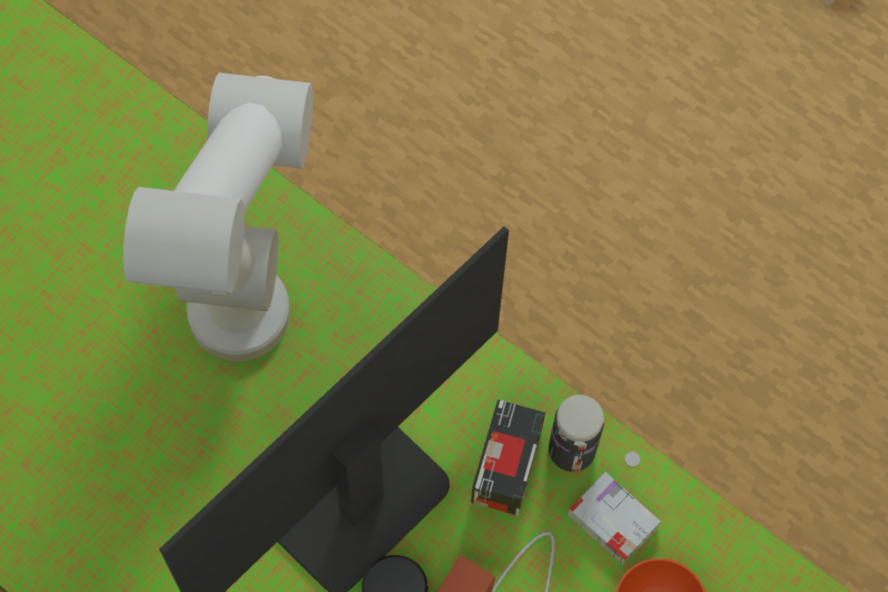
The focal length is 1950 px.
Question: Of point [639, 426] and the box at [507, 457], is the latter farther from the camera? Write 1 for yes and 0 for no.
Answer: 0

Question: Does the jar at [575, 433] lie beyond 370 centimetres of the camera? Write 1 for yes and 0 for no.
Answer: 0

Question: Depth to the monitor at [349, 452], please. Give it in cm. Reply in plain English.
Answer: The monitor at [349, 452] sits 228 centimetres from the camera.

Question: Any idea how far the box at [507, 457] is from the monitor at [349, 452]? Give it in cm. Reply in plain English.
Answer: The box at [507, 457] and the monitor at [349, 452] are 29 centimetres apart.

